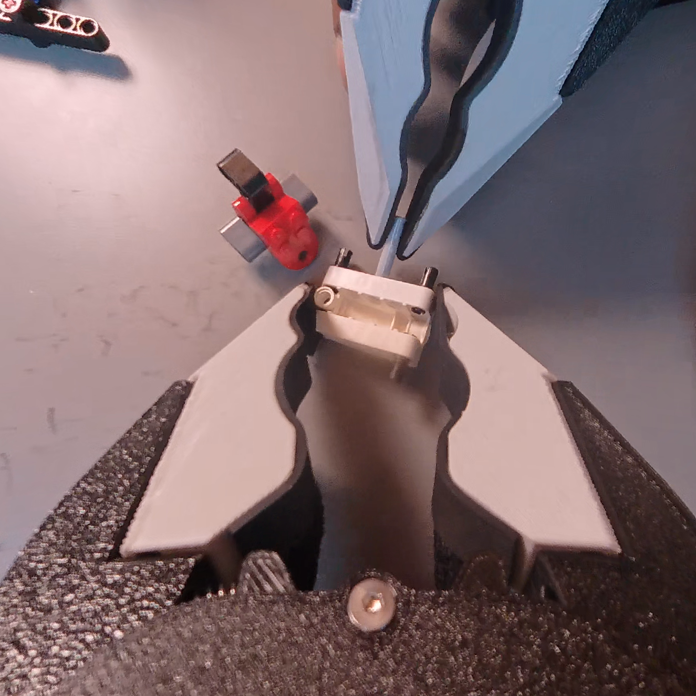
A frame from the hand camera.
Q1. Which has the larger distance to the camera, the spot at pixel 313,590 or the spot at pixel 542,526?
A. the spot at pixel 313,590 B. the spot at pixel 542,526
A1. A.

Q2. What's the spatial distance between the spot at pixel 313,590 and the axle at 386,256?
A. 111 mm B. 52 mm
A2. A.

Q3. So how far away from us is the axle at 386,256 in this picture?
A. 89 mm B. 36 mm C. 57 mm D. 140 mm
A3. D.

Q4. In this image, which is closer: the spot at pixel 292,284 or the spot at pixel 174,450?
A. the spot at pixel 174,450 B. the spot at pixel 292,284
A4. A.

